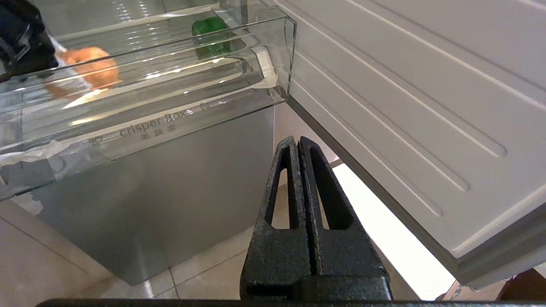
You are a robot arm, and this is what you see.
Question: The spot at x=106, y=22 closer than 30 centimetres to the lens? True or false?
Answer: false

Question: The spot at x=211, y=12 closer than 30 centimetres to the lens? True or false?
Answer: false

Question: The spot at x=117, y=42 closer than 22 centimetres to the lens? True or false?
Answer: false

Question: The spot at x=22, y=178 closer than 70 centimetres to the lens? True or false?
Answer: true

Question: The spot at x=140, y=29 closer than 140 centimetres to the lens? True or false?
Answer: true

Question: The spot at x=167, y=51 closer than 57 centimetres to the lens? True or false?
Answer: true

